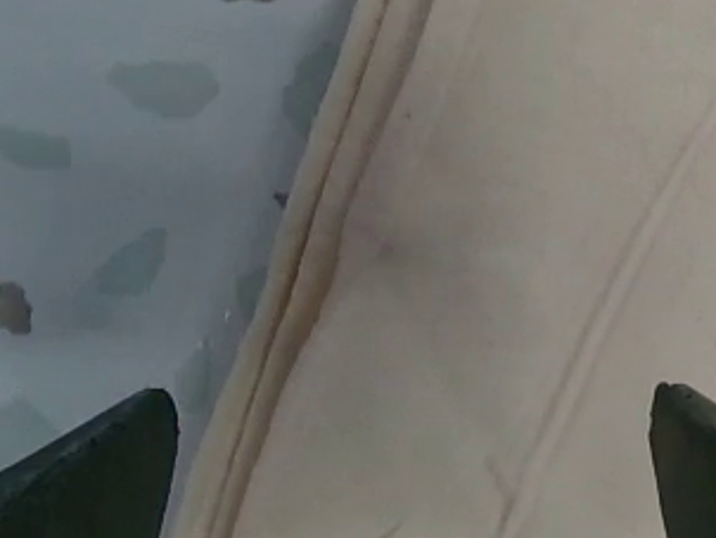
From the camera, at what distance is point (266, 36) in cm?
15.9

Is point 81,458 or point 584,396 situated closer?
point 81,458

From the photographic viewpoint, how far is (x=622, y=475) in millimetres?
207

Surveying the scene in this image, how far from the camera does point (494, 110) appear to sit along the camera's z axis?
171 millimetres

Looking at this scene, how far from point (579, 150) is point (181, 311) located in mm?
81

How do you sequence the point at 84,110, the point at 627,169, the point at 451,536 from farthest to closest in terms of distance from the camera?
the point at 451,536 → the point at 627,169 → the point at 84,110

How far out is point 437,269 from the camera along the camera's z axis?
180 mm

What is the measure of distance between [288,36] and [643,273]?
0.09 meters

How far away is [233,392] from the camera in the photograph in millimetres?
181

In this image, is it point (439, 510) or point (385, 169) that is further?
point (439, 510)

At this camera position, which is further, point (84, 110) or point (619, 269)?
point (619, 269)

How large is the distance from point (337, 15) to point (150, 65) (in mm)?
32

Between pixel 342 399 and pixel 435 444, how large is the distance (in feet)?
0.08

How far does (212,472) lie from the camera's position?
0.610 ft

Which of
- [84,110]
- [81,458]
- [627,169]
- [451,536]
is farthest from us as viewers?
[451,536]

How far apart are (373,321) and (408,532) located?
2.00 inches

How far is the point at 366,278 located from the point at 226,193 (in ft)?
0.10

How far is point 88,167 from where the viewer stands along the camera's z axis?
162mm

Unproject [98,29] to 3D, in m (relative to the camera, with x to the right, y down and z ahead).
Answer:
(-0.042, -0.039, 0.154)

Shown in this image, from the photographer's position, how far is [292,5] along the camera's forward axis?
158 mm

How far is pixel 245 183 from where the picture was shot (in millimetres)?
168

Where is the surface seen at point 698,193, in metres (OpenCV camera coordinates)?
(0.071, -0.016, 0.185)

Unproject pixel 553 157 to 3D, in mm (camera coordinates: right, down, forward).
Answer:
(38, -22, 177)
